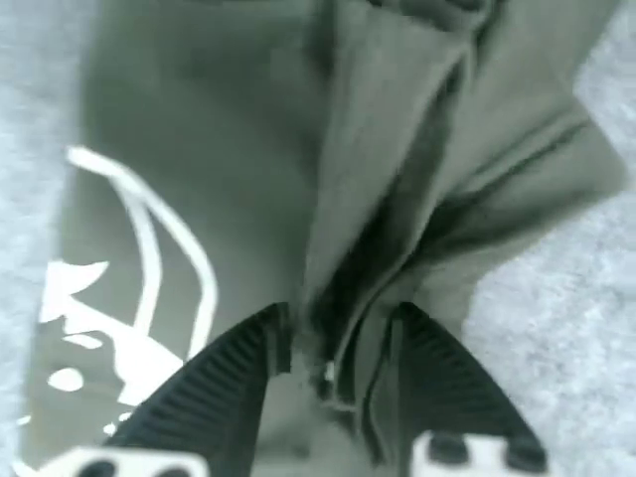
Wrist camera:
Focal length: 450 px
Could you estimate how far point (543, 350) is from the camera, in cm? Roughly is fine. 16
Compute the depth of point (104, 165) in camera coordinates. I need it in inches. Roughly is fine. 6
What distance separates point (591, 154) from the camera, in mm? 128
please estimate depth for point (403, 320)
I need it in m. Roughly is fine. 0.12
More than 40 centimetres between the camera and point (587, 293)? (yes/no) no
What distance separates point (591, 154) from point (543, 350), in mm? 72
